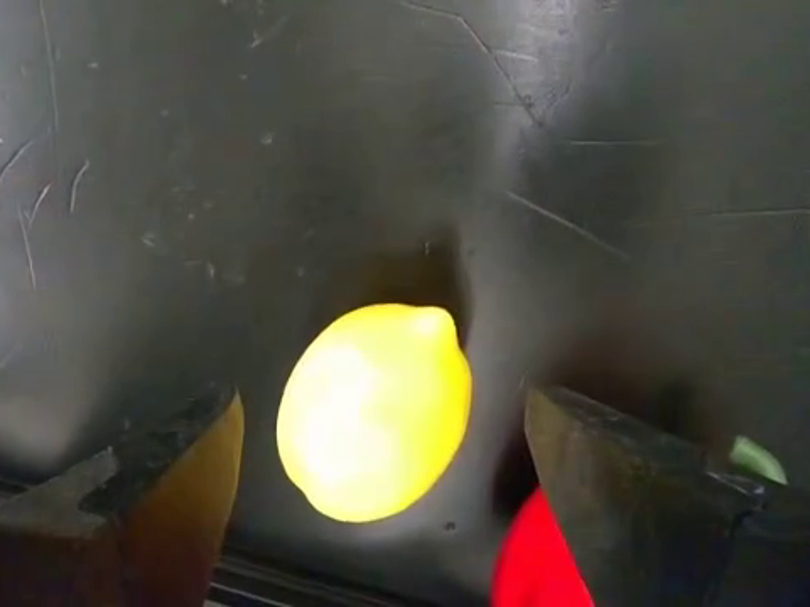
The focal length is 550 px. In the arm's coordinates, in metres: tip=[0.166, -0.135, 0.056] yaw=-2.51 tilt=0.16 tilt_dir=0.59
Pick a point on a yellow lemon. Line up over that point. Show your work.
Yellow lemon: pixel (373, 410)
Spot straight below the gripper: (397, 340)
Offset right in the image ~ -0.005 m
Offset up in the image ~ -0.016 m
Image right, in the arm's axes = (cos(yaw), sin(yaw)) = (cos(-2.51), sin(-2.51)) = (-0.807, -0.590)
Image up, in the arm's axes = (-sin(yaw), cos(yaw)) = (0.590, -0.807)
Move = offset right * image right + offset up * image up = -0.005 * (-0.807, -0.590) + (-0.016) * (0.590, -0.807) = (-0.005, 0.016) m
Goal = tip + move = (0.166, -0.135) + (-0.005, 0.016) = (0.161, -0.119) m
Length of the move = sqrt((-0.005)**2 + 0.016**2) = 0.017 m
Already lined up (within 0.02 m)? 0.017 < 0.02, so yes
